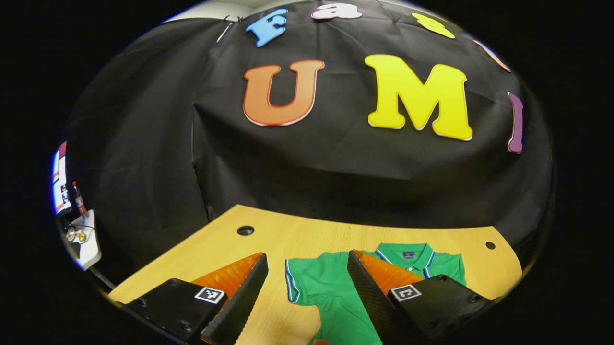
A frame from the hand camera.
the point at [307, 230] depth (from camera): 17.6 in
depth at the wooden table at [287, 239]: 16.0 in
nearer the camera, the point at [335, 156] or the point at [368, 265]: the point at [368, 265]
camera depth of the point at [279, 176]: 22.3 in
